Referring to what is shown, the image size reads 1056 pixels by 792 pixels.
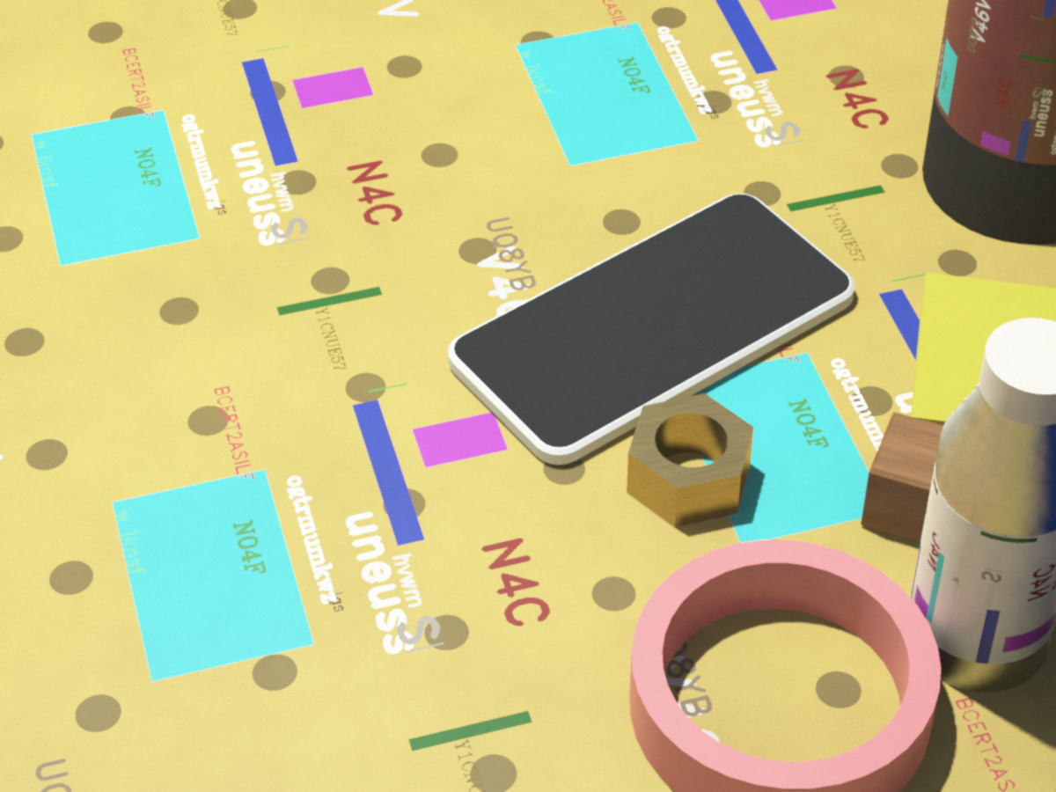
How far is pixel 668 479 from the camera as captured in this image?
0.780 metres

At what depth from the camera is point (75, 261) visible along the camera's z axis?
882mm

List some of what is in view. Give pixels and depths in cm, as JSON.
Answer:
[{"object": "bottle", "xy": [995, 518], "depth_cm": 68.6}]

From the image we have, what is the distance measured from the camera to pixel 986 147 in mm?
861

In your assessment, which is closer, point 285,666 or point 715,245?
point 285,666

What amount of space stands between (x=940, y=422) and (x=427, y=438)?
0.584ft

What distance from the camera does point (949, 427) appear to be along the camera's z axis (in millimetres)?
694

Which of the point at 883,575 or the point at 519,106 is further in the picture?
the point at 519,106

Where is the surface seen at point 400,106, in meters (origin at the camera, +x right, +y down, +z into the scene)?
(-0.051, -0.116, 0.943)

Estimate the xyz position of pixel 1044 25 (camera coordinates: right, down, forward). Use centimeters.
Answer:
(17.8, -12.8, 81.3)

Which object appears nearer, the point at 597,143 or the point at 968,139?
the point at 968,139

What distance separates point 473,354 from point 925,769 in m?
0.222

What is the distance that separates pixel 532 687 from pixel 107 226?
0.883 ft

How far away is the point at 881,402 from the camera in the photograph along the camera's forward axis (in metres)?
0.831

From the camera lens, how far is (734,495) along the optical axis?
2.588 feet

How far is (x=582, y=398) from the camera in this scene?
2.698 feet

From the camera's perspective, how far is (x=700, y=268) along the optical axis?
86.6cm
